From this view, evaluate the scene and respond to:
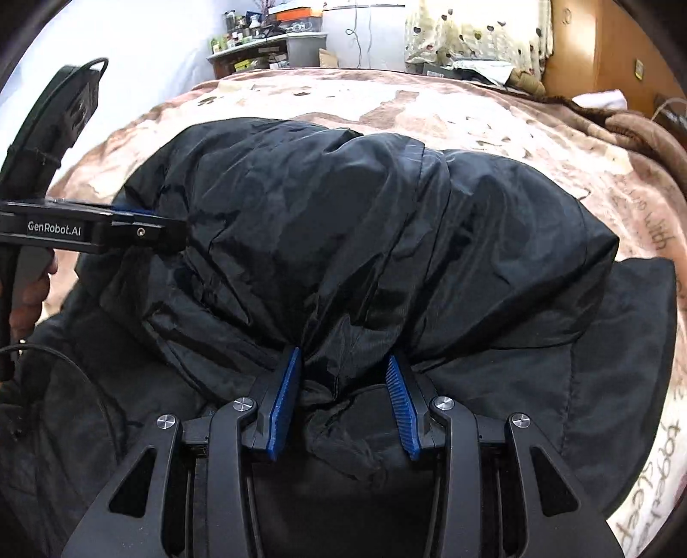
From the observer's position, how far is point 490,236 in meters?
0.11

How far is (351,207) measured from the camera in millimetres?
113

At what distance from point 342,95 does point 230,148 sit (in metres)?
0.51

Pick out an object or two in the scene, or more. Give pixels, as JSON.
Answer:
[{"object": "wooden cabinet", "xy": [601, 47]}]

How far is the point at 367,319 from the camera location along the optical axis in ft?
0.38

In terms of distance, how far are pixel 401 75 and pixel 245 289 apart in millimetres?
944

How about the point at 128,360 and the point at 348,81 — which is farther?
the point at 348,81

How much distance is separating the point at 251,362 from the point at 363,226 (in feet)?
0.27

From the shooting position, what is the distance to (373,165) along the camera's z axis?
0.370 ft

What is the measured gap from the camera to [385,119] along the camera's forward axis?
36.1cm

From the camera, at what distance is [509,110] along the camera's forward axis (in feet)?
1.52

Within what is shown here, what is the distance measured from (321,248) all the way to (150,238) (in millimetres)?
96

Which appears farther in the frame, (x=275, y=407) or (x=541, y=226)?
(x=541, y=226)

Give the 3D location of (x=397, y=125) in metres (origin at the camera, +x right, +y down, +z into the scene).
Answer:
(0.083, -0.248, 0.344)

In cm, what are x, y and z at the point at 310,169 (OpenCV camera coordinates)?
(-1.6, -5.7, 11.7)

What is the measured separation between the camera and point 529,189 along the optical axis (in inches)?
4.33

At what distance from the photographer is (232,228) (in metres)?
0.12
